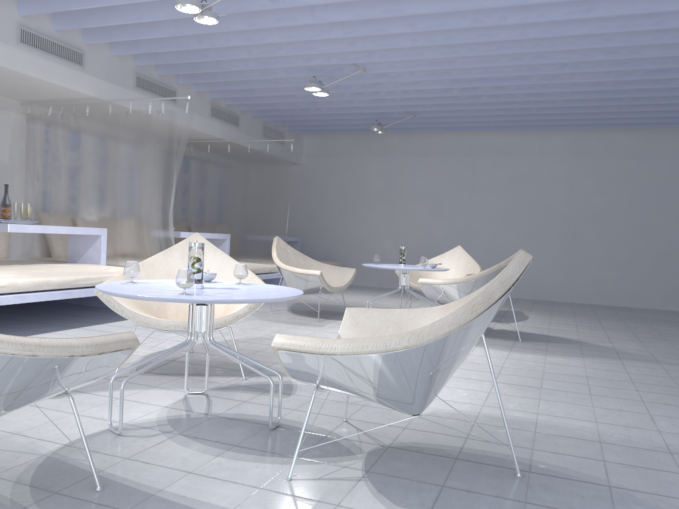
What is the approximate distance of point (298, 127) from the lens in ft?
30.4

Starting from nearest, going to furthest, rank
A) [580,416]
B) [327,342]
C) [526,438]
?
[327,342] → [526,438] → [580,416]

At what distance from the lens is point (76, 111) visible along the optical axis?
20.9 feet

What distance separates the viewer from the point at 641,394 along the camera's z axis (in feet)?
10.5

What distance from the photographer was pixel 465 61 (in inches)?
220

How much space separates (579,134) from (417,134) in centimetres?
241

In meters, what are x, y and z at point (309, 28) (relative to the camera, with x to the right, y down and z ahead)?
(-0.25, -1.93, 5.02)

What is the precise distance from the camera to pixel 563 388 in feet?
10.7

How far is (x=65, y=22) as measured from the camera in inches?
199

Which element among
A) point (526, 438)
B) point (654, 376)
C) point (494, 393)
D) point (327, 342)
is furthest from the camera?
point (654, 376)

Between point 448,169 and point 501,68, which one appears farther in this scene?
point 448,169

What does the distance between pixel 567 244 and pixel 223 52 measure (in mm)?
5649

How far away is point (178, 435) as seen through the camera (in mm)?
2201

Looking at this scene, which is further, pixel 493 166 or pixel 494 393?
pixel 493 166

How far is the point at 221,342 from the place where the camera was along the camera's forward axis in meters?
4.08

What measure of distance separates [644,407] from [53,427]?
8.86 ft

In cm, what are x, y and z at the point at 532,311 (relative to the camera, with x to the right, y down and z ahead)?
(232, 69, 709)

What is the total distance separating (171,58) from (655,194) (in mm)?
6635

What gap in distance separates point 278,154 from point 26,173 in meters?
2.85

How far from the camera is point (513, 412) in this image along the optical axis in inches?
107

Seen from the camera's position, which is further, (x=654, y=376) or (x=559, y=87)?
(x=559, y=87)

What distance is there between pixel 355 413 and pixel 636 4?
3.54 m

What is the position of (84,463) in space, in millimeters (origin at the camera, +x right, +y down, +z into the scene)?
(-821, 674, 1894)
